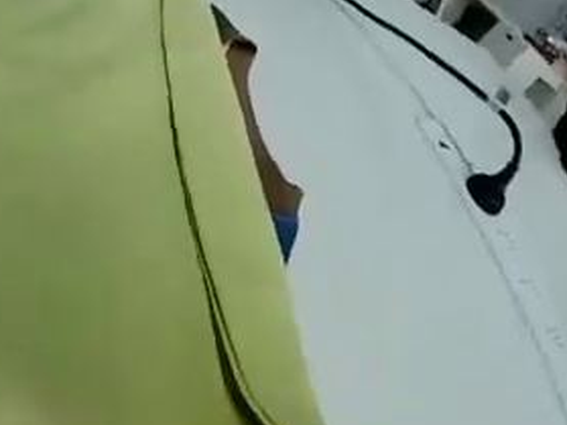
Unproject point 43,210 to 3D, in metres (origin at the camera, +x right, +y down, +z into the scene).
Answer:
(-0.080, -0.002, 0.127)

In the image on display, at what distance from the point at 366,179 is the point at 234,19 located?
15.8cm

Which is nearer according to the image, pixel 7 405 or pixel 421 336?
pixel 7 405

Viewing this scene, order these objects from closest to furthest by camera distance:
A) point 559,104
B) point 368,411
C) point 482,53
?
point 368,411 < point 482,53 < point 559,104

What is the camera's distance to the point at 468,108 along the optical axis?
0.467 metres

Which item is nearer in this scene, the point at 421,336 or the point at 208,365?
the point at 208,365

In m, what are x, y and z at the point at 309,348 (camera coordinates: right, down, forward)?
(0.009, 0.050, 0.153)

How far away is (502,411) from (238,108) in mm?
203

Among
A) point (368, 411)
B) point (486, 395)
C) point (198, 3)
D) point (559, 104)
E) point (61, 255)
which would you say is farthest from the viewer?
point (559, 104)

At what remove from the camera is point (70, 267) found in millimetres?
119

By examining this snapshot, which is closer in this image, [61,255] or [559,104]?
[61,255]

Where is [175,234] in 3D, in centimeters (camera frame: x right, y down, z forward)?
(-3.8, 0.7, 14.7)

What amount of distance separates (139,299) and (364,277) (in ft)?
0.352

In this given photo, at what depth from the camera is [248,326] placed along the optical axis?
13.5cm

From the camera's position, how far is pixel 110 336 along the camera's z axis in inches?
4.43

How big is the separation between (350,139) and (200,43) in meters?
0.110

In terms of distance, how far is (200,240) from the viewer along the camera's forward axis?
0.149 m

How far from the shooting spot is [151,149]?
16.6 cm

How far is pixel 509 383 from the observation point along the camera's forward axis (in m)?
0.199

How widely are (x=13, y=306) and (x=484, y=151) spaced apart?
422 mm

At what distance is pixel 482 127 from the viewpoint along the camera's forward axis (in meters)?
0.457

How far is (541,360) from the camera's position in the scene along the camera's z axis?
9.07 inches

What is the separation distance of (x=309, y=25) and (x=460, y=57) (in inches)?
15.89
